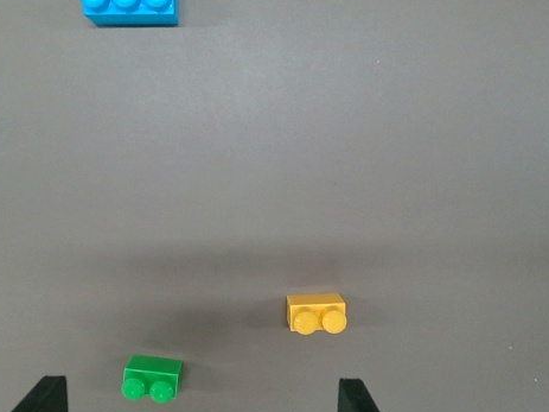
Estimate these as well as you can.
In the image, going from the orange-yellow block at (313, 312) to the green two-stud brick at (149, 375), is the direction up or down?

Down.

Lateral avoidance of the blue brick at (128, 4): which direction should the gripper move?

Right.

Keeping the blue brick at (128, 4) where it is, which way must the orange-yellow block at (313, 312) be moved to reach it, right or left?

Left.

